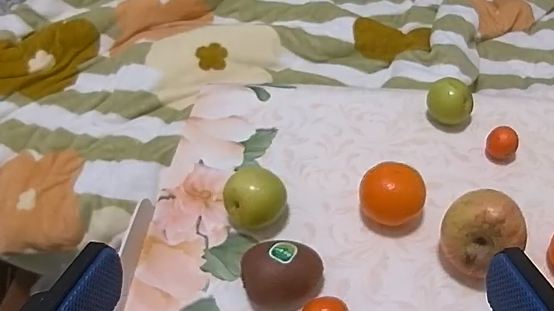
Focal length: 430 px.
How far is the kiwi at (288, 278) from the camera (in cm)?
32.6
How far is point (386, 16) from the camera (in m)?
1.024
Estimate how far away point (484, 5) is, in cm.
100.3
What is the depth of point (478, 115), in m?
0.482
